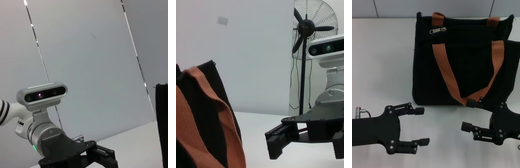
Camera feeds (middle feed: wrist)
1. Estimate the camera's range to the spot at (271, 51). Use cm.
About 79.9 centimeters.
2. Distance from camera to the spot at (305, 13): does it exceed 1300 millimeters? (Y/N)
Y.
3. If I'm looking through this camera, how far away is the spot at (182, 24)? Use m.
About 0.825 meters.
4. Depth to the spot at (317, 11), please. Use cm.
About 213.1 centimeters.
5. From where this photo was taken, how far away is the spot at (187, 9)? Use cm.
About 81.4 centimeters.
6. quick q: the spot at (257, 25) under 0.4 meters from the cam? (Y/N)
N.
